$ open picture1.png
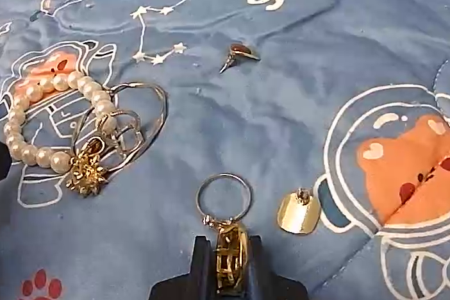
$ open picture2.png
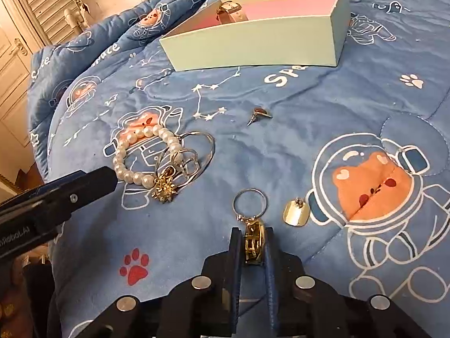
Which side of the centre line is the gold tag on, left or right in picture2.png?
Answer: right
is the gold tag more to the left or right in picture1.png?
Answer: right
